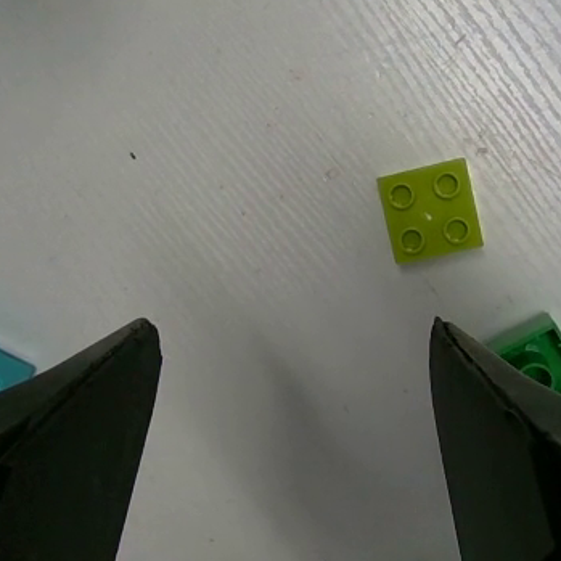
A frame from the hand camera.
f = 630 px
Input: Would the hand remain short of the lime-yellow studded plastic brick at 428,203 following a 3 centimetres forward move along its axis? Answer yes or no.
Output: yes
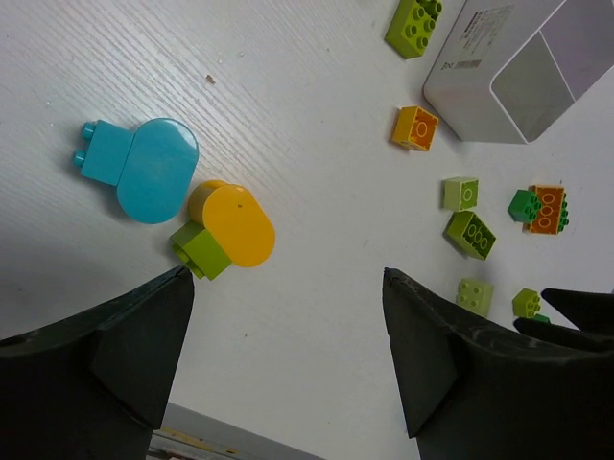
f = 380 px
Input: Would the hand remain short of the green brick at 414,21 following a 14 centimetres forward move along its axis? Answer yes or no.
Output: yes
